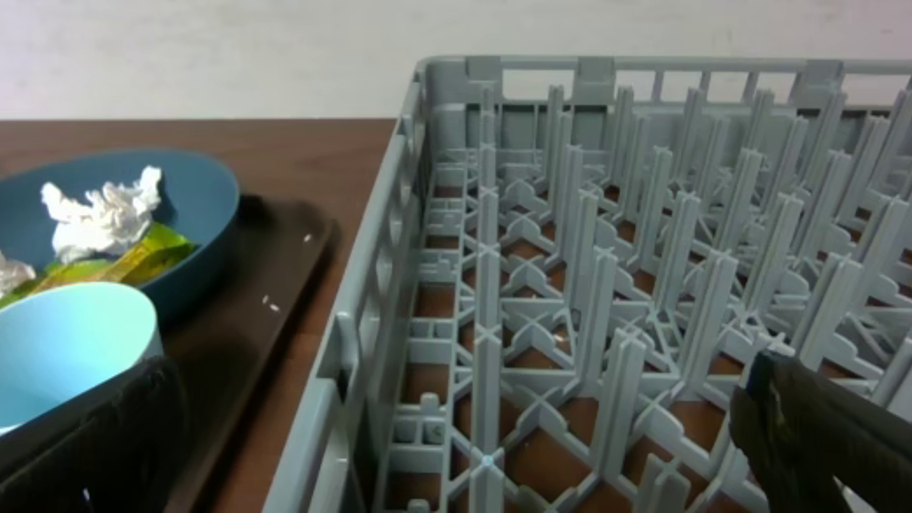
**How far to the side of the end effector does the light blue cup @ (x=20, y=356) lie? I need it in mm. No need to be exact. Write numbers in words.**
left one hundred eighty-two millimetres

